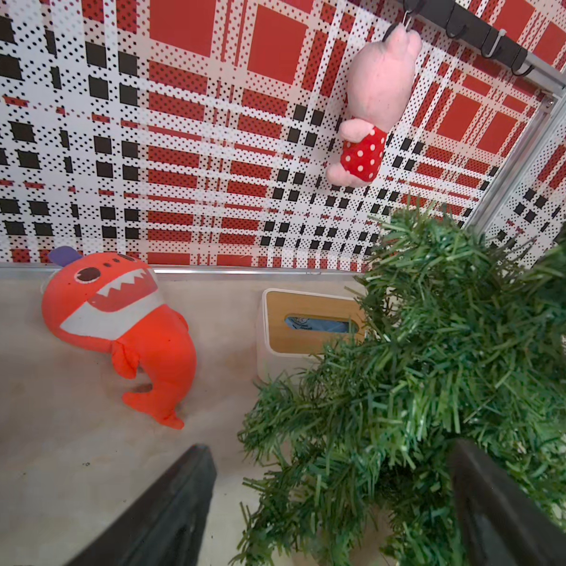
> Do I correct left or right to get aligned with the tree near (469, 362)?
right
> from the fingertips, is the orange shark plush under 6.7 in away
Nope.
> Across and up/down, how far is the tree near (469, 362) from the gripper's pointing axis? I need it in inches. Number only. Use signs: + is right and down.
[2.8, 0.8]
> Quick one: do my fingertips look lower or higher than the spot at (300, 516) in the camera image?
Higher.
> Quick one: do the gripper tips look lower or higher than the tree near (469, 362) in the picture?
Lower.
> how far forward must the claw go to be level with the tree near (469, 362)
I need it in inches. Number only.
2.5
